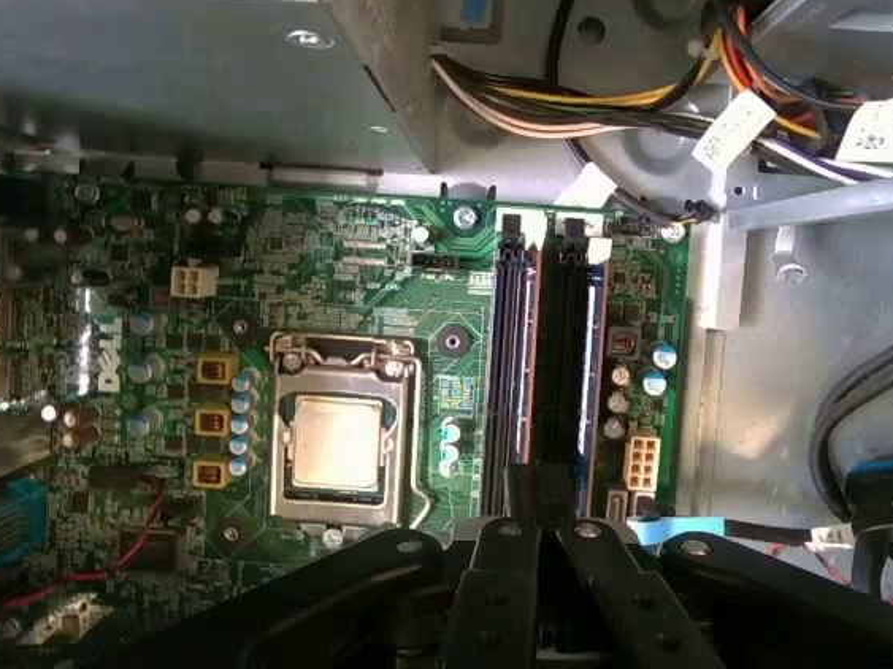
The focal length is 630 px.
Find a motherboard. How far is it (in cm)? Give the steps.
Location: (265, 374)
Opposite edges: (40, 419), (678, 419)
Apparent span = 678 - 40 = 638 px
Real span ≈ 22.3 cm
Distance from the camera = focal length * real span / apparent span = 630 * 22.3 / 638 = 22.0 cm
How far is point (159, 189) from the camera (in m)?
0.22
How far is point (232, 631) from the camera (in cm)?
8.1
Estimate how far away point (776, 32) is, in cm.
17.0
